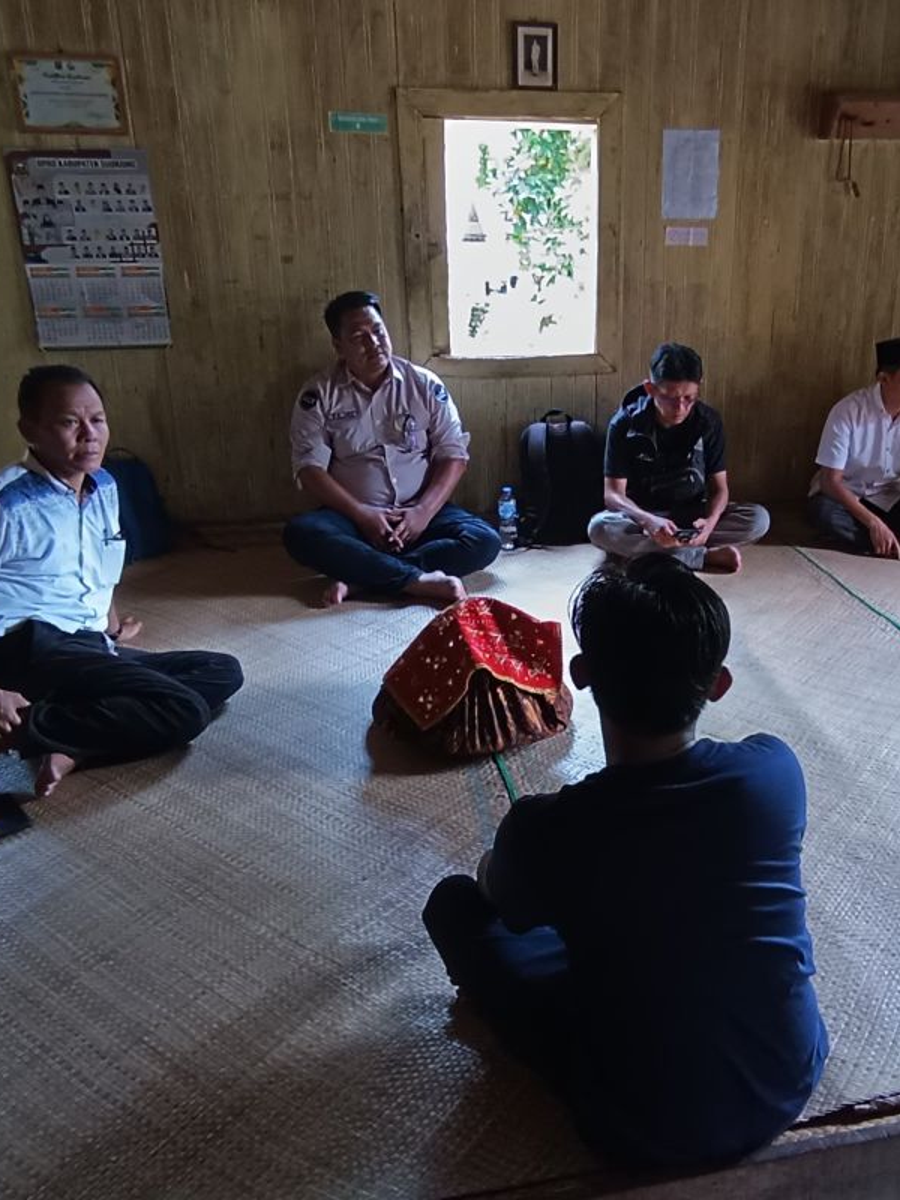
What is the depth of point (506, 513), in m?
3.93
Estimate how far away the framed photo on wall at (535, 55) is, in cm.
359.2
